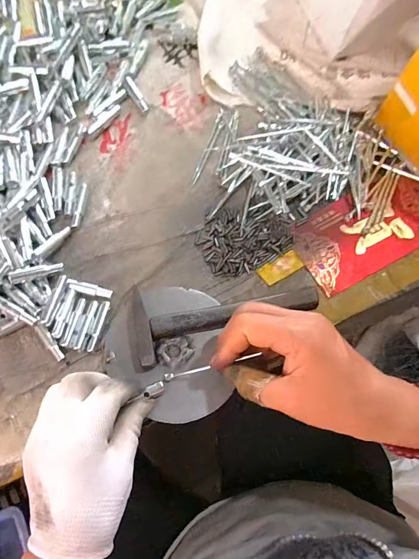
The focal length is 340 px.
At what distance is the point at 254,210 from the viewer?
0.391m

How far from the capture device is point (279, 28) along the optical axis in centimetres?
51.0

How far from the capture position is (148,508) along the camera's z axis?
0.439 meters

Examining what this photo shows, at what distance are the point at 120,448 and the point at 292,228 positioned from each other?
0.916 ft

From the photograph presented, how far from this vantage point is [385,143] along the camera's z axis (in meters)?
0.441

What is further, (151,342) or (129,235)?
(129,235)

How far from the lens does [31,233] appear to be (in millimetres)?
351

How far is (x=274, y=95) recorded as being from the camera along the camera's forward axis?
0.458 meters

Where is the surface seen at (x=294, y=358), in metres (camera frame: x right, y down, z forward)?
(0.057, 0.058, 0.237)

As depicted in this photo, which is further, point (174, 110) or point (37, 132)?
point (174, 110)

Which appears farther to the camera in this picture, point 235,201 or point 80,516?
point 235,201

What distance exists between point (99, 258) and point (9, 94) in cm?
23.9

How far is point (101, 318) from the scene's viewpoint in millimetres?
320

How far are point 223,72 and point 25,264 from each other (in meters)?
0.332

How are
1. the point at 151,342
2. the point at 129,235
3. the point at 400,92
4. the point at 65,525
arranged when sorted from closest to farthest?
the point at 65,525, the point at 151,342, the point at 129,235, the point at 400,92

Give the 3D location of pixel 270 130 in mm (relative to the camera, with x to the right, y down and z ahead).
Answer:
(63, -161, 433)

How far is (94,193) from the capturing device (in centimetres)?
38.8

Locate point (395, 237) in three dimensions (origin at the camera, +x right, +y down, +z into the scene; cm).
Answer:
(18.9, -3.7, 39.1)

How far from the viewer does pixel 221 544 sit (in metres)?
0.327

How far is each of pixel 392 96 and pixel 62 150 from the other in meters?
0.360

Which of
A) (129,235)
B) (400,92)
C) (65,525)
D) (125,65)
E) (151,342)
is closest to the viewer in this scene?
(65,525)

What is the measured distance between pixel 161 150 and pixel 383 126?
25.0 cm

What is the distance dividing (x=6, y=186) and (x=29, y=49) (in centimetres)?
19.3
